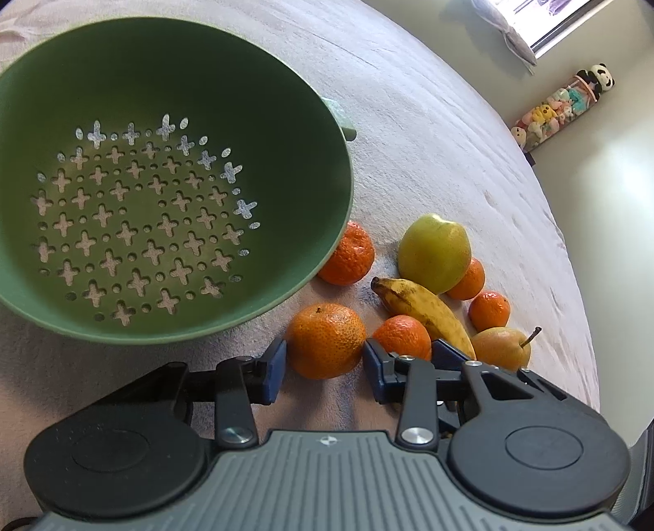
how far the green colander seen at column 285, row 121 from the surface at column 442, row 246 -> 15.0 cm
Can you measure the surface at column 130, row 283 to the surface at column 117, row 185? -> 6.7 cm
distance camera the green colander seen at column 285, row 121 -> 17.5 cm
